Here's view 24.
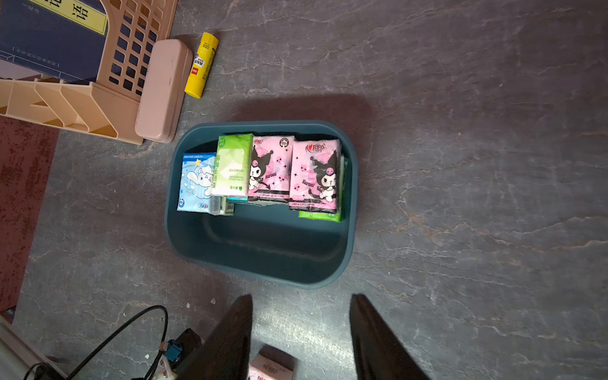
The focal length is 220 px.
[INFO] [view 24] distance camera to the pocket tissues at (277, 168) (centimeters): 24.9
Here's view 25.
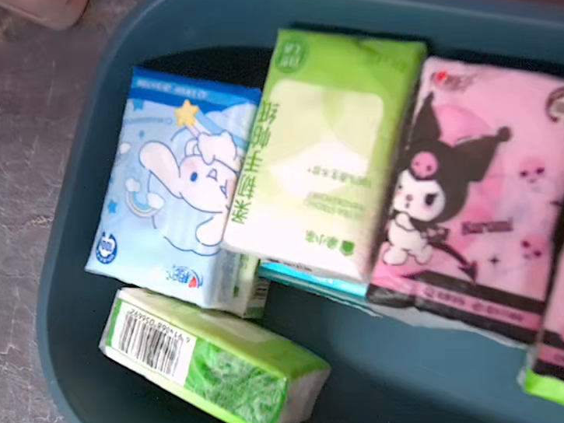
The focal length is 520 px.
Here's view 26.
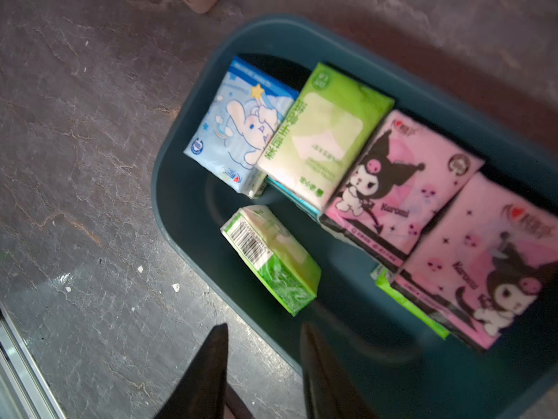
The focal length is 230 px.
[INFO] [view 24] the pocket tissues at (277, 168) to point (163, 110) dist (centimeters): 25.0
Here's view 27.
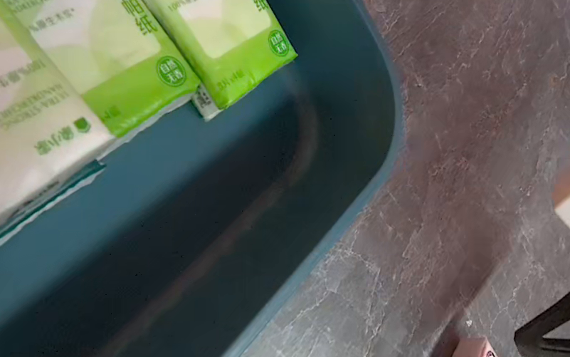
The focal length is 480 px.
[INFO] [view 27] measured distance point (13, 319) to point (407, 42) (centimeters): 26.7
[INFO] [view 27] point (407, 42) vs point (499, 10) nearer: point (407, 42)
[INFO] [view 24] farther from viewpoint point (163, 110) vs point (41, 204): point (41, 204)
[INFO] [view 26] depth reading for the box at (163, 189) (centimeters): 17.1
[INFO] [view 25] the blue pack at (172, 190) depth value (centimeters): 19.0
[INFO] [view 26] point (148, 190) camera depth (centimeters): 24.5
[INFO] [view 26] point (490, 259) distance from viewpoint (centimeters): 12.9
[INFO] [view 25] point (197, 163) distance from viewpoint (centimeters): 18.9
